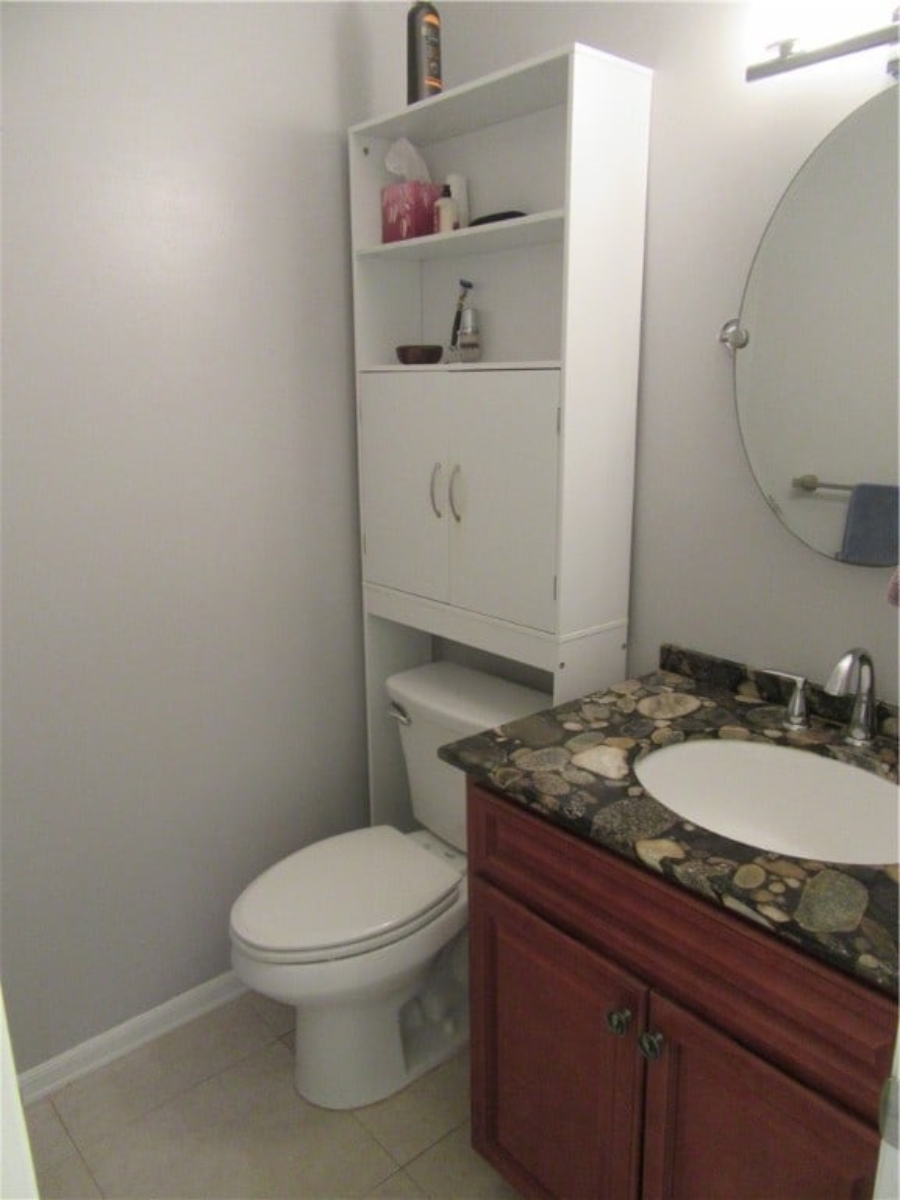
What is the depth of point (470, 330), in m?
1.81
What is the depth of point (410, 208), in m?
1.81
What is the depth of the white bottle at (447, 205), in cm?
174.9
